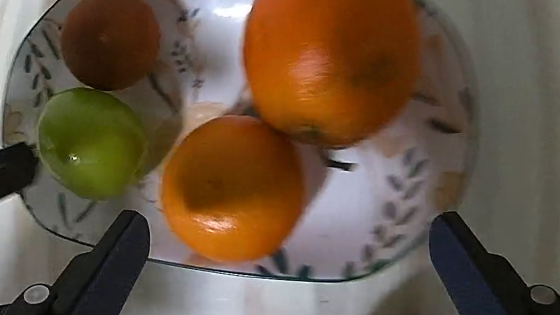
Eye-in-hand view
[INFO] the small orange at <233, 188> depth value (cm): 14.1
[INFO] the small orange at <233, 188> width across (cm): 5.9
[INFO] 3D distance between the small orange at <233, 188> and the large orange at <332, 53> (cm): 6.2
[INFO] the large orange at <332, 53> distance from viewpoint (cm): 12.7
